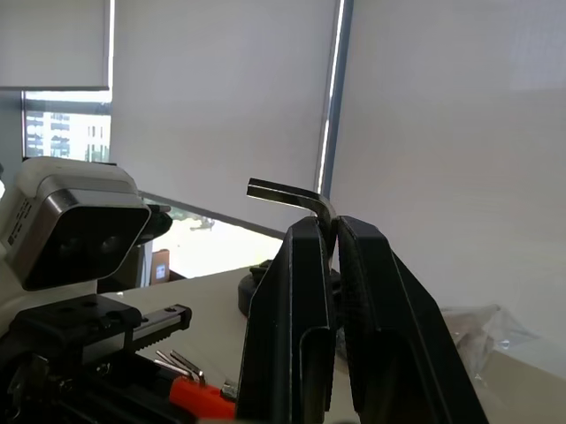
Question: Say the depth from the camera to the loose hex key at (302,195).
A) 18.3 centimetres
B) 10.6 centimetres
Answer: B

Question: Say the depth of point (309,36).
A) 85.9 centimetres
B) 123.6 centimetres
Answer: A

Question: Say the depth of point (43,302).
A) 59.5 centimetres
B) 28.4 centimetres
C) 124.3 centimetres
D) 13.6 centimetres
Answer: D

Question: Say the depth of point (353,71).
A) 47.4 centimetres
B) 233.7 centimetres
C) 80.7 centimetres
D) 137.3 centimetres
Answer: C

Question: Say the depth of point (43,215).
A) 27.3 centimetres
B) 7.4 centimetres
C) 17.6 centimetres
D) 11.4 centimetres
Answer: D

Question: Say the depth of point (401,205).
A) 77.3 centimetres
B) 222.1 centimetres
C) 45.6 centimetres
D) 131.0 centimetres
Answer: A

